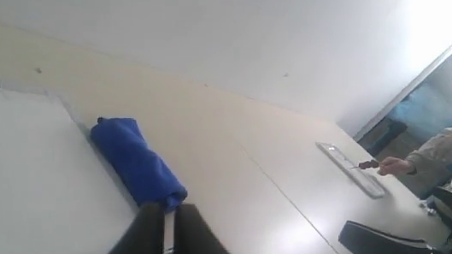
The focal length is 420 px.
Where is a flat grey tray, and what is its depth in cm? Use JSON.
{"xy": [349, 169], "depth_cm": 122.0}
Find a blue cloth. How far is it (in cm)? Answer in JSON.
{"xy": [137, 162], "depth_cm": 53.8}
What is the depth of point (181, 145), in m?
0.716
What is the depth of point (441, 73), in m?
1.900
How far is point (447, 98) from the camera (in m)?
1.915
